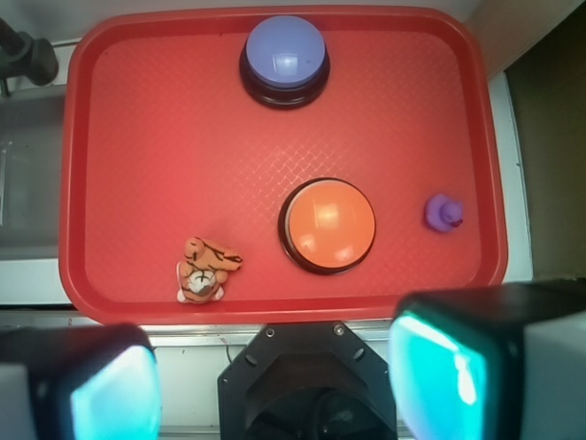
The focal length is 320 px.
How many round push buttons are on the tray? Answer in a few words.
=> Two buttons
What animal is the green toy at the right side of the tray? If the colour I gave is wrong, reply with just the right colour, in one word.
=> Purple
Depth reading at the orange button located at (329,224)? (in cm)
=> roughly 26.7 cm
Estimate the distance between the camera and the little tiger toy located at (206,269). (in cm)
=> roughly 27.5 cm
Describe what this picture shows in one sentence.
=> A gripper is over a red tray that holds a blue-purple button, an orange button, a small purple duck and a little tiger toy.
